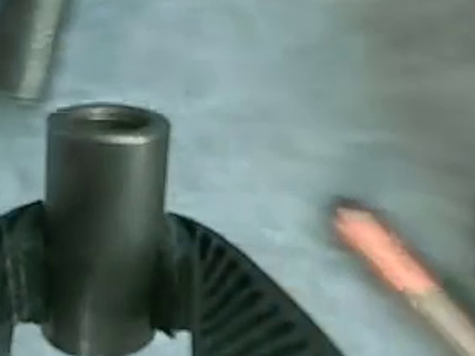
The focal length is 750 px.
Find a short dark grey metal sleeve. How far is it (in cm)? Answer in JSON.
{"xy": [107, 152], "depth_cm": 10.5}
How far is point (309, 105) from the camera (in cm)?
18.3
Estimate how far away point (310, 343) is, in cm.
9.3
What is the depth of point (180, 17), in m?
0.182
